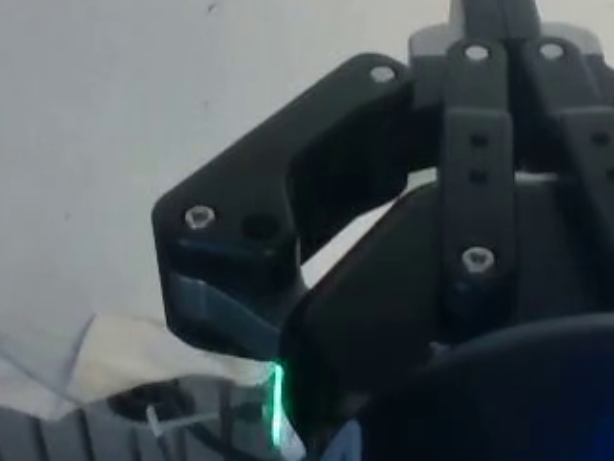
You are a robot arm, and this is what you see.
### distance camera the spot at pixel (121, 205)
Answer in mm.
783 millimetres

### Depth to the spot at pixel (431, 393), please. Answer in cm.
11.9 centimetres

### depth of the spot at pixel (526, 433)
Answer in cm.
11.0 centimetres

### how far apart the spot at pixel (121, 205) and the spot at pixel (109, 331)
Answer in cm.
14.3 centimetres

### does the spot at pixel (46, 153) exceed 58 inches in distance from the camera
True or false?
false

